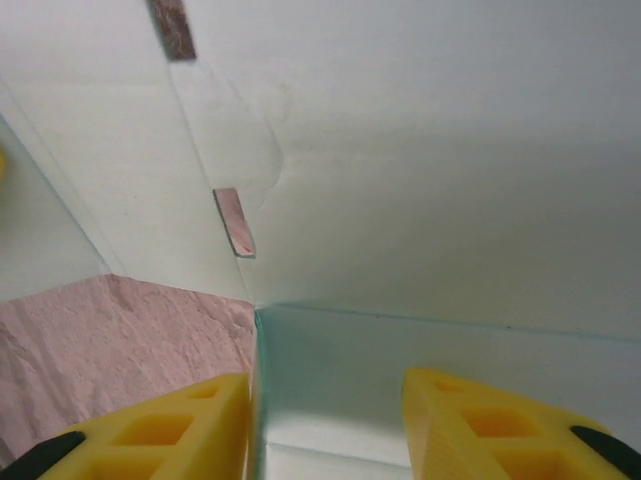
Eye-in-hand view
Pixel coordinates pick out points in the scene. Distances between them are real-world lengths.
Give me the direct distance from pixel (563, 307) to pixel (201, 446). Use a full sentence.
Measured point to point, pixel (563, 307) and pixel (201, 446) are 8.0 centimeters apart.
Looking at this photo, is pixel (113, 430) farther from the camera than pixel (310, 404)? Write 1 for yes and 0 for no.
0
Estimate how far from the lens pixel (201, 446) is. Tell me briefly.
The camera depth at pixel (201, 446) is 6.1 centimeters.
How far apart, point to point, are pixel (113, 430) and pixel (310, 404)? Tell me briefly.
From pixel (113, 430) to pixel (310, 404) it is 5.2 centimeters.
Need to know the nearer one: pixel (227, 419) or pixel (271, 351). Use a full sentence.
Looking at pixel (227, 419) and pixel (271, 351), the camera sits closer to pixel (227, 419).
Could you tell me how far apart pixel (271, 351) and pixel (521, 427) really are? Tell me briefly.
The estimated distance from pixel (521, 427) to pixel (271, 351) is 5.9 centimeters.
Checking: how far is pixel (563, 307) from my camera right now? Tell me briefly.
Pixel (563, 307) is at a depth of 8.7 centimeters.
